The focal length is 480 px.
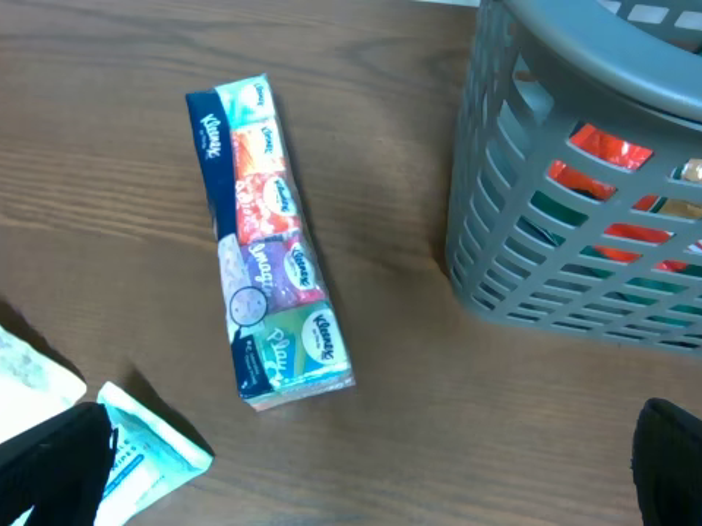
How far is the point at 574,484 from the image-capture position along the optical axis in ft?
1.09

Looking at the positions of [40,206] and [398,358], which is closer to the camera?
[398,358]

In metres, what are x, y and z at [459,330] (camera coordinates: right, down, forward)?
(0.085, 0.053, 0.376)

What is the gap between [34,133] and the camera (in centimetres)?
43.9

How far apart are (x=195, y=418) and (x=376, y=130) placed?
30.3 cm

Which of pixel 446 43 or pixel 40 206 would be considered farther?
pixel 446 43

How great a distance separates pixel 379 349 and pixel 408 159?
0.609 ft

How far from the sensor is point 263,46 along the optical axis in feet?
1.66

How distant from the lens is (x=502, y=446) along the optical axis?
1.113 feet

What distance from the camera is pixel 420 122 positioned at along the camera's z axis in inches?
18.45

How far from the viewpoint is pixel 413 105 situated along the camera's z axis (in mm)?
478

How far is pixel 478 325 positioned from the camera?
1.242 feet

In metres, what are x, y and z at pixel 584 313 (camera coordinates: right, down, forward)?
(0.160, 0.035, 0.328)

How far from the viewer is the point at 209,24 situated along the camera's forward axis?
20.34 inches

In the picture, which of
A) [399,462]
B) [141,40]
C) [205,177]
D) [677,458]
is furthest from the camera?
[141,40]

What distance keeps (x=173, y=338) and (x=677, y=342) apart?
0.38 m

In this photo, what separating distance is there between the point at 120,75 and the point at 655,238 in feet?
1.61
